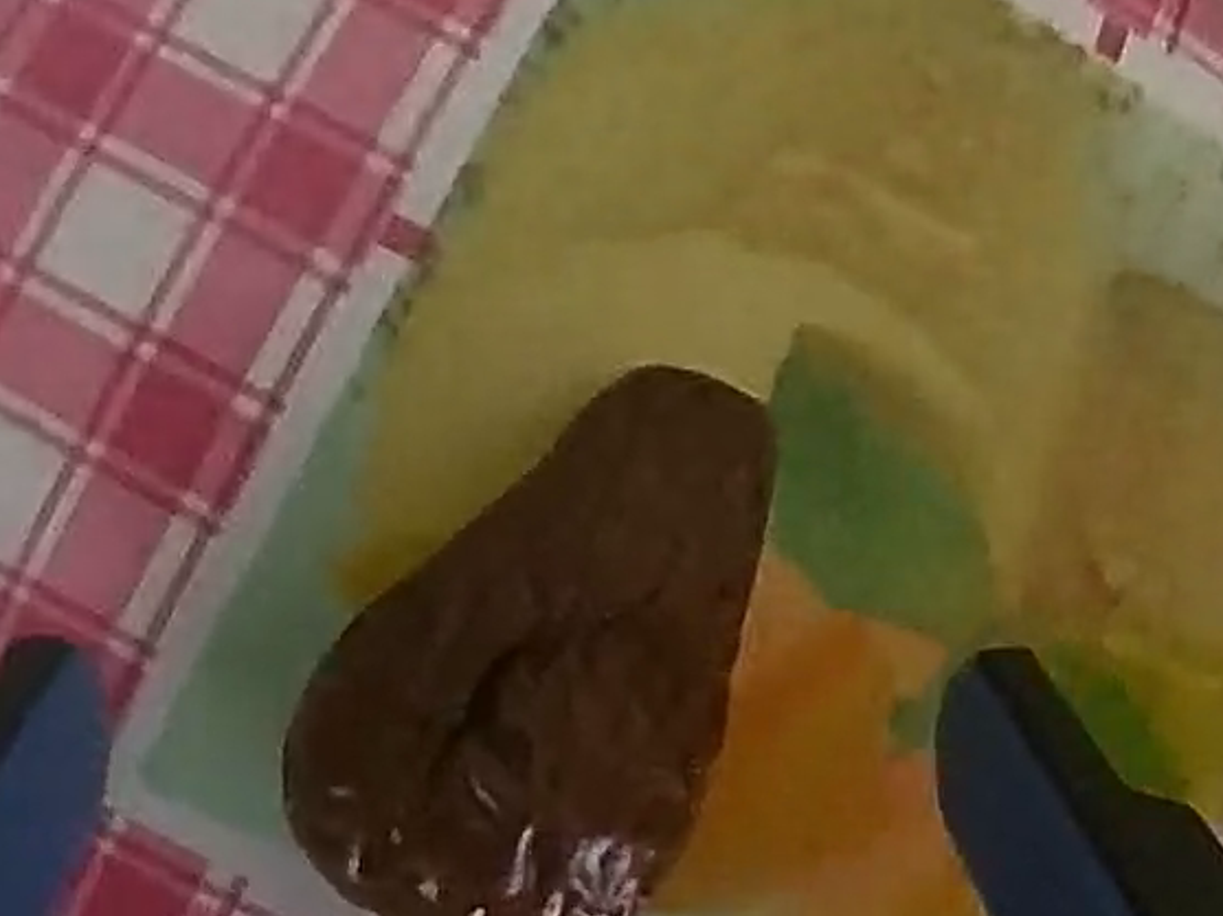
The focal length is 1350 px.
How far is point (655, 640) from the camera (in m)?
0.10
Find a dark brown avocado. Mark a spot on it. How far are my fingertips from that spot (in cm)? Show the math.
Where the fingertips would meet: at (507, 642), depth ≈ 13.1 cm
Dark brown avocado: at (541, 699), depth ≈ 9.5 cm
Ahead = object depth - fingertip depth = 9.5 - 13.1 = -3.6 cm
Right of the fingertips ≈ 0.3 cm
Down from the fingertips ≈ -0.5 cm
Straight-line distance = √(ahead² + right² + down²) = √((-3.6)² + 0.3² + (-0.5)²) = 3.6 cm
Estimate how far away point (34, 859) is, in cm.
8.7
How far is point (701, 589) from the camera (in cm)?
10.4
